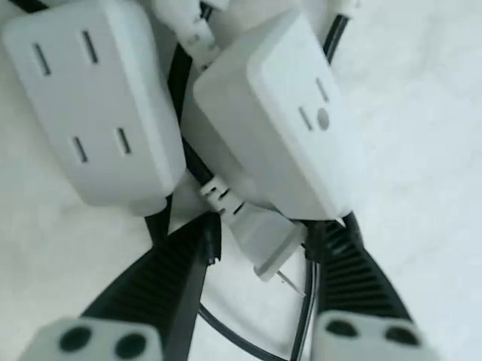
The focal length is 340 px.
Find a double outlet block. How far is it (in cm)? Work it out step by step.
Pixel: (97, 105)
Opposite edges: (43, 127), (168, 91)
Size in pixels = sqrt((168 - 43)**2 + (127 - 91)**2) = 130 px
Real size ~ 3.1 cm
Depth = focal length * real size / size in pixels = 340 * 3.1 / 130 = 8.1 cm
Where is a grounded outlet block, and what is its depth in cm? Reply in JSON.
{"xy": [279, 113], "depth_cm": 7.6}
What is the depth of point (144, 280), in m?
0.09
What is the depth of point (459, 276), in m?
0.14
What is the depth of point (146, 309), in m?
0.09
